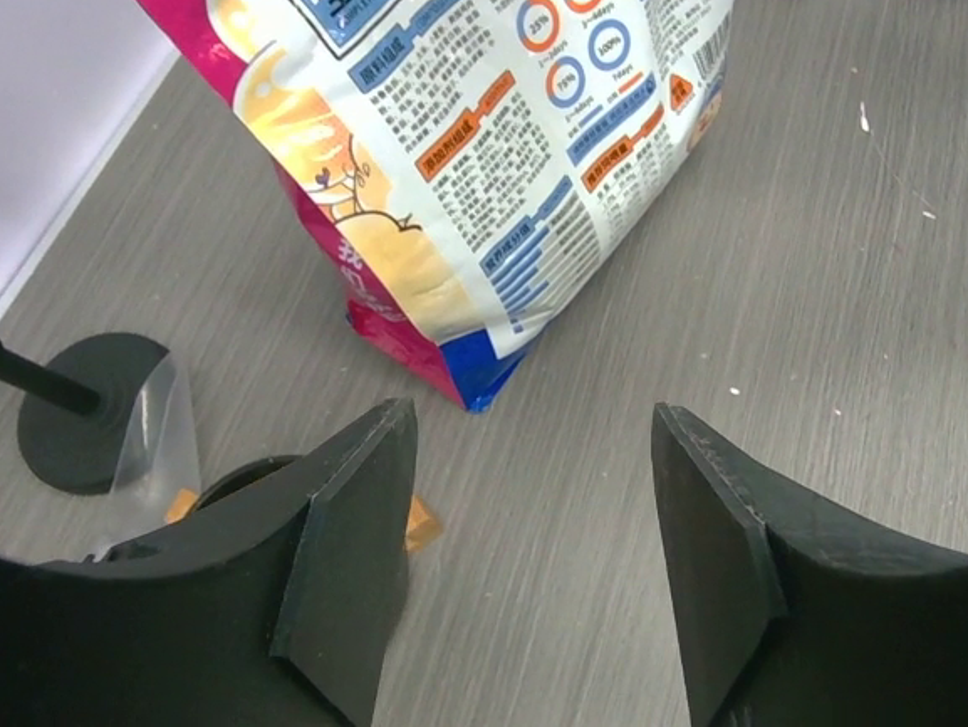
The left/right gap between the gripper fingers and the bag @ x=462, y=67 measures three centimetres to the left.
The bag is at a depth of thirty-two centimetres.
